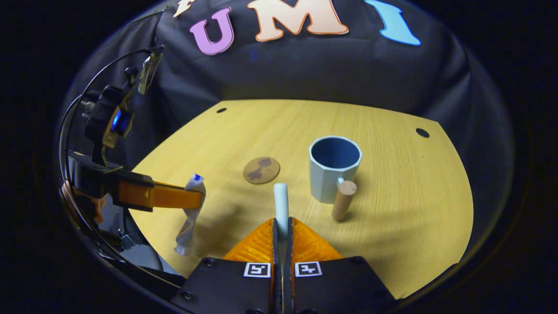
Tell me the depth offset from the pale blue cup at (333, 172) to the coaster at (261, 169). by 5.7 inches
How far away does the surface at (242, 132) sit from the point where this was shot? Around 17.8 inches.
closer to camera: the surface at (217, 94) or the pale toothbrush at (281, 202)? Looks like the pale toothbrush at (281, 202).
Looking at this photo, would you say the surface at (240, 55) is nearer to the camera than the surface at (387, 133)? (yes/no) No
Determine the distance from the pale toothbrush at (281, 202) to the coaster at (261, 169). Somewhere around 7.0 inches.
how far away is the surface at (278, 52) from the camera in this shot About 19.2 inches.
